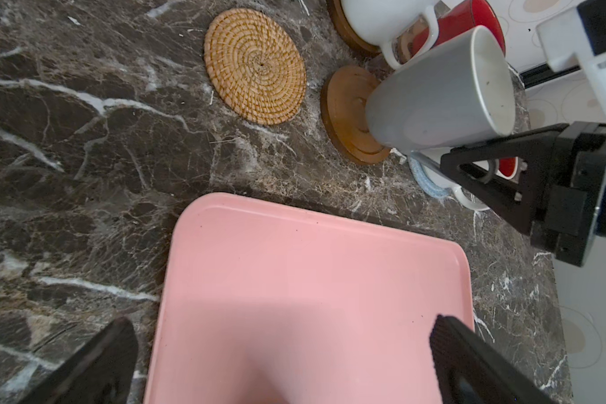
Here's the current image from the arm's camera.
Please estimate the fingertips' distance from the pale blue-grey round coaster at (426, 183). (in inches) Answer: Approx. 13.9 in.
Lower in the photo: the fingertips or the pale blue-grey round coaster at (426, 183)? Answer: The fingertips.
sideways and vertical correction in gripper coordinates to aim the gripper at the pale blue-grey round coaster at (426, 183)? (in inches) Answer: 7.6 in right and 4.2 in down.
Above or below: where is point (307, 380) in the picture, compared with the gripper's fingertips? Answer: Below.
